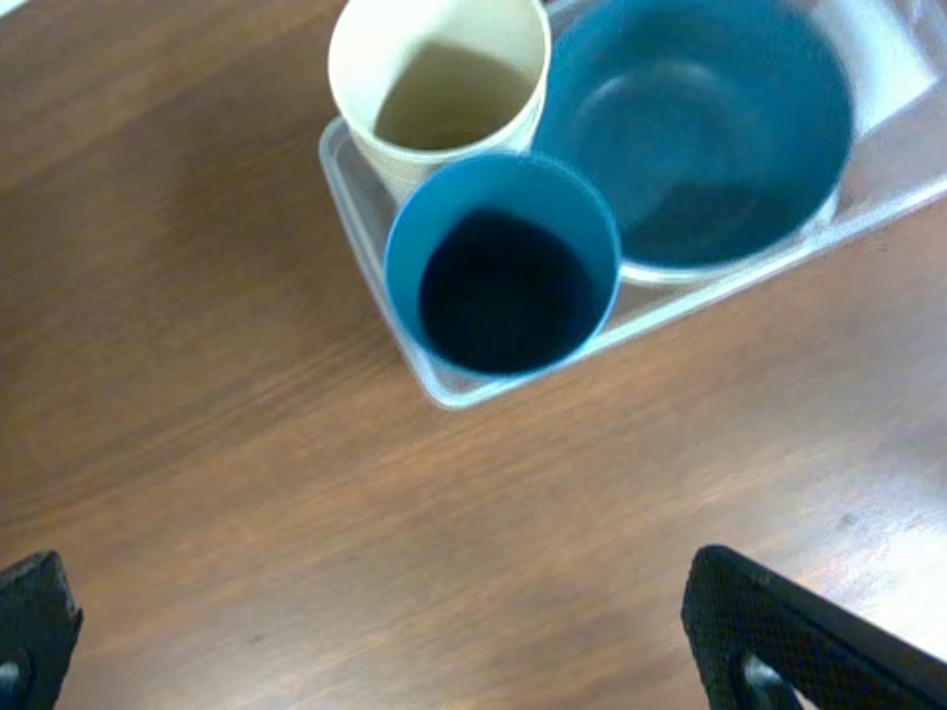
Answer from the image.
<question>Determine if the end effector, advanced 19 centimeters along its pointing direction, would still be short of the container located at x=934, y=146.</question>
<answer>yes</answer>
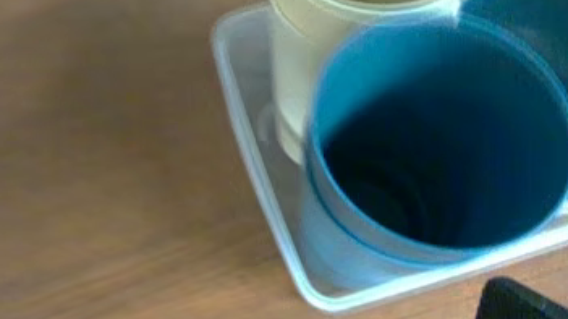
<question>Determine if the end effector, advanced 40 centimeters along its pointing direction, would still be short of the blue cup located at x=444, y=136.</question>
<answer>no</answer>
